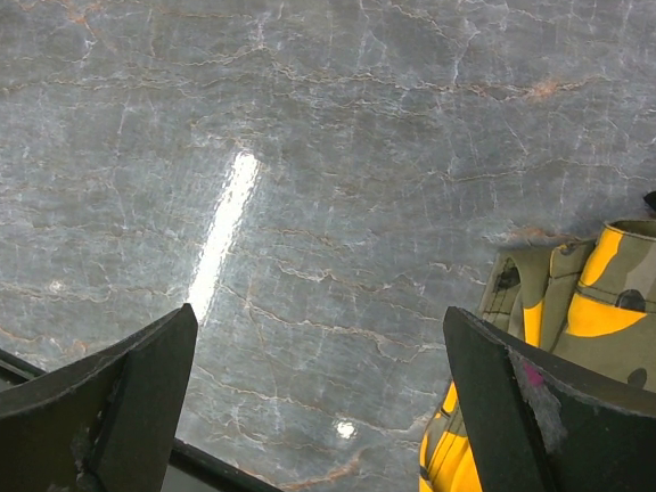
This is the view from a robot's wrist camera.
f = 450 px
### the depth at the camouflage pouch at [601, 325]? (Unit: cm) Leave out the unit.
27.4

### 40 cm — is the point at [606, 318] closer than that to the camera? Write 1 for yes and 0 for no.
1

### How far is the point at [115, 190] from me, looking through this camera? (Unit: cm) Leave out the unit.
36.8

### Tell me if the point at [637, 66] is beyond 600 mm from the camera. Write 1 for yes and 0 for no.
0

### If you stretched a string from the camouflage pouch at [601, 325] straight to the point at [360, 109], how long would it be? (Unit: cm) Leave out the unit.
21.7

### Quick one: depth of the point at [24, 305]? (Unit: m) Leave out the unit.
0.391

